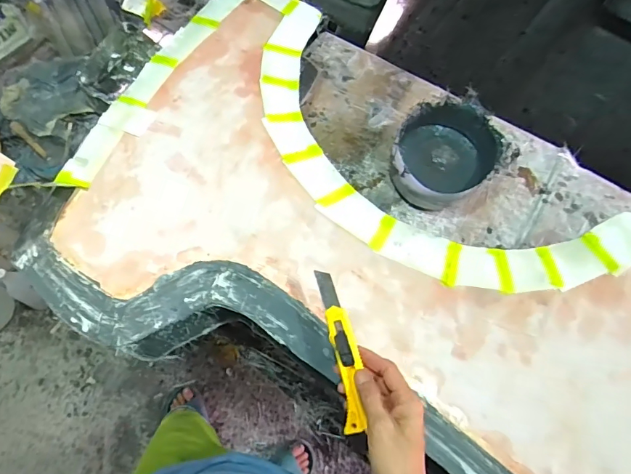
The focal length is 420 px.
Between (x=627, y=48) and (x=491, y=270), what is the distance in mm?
966

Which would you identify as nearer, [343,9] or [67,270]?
[67,270]

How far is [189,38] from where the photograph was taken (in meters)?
0.690

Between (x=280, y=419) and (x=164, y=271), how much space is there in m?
0.935

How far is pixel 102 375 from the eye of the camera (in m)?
1.285

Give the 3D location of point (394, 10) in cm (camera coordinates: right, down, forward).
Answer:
(24.0, -69.7, 132.8)

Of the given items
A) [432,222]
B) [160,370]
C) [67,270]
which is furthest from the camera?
[160,370]

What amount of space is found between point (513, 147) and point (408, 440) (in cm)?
56.8

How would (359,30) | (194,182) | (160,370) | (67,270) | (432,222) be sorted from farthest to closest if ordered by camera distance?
(359,30) > (160,370) > (432,222) > (194,182) > (67,270)

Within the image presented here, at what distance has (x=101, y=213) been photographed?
0.549 m

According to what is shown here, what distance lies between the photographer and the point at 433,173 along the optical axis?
81.0 cm

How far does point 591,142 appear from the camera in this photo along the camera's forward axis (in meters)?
1.254

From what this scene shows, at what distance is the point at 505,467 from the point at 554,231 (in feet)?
1.456

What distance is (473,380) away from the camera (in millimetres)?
516

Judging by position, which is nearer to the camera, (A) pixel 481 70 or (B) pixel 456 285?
(B) pixel 456 285

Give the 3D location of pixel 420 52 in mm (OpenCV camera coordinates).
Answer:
(333, -593, 1397)

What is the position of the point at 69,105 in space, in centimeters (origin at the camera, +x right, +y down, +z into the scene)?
(-48.8, -26.0, 79.8)

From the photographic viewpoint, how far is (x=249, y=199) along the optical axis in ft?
1.911

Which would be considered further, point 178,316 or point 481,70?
point 481,70

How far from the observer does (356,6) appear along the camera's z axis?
1488 mm

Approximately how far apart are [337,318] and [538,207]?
1.727ft

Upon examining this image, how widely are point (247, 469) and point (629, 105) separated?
1.288 meters

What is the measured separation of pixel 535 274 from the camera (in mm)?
563
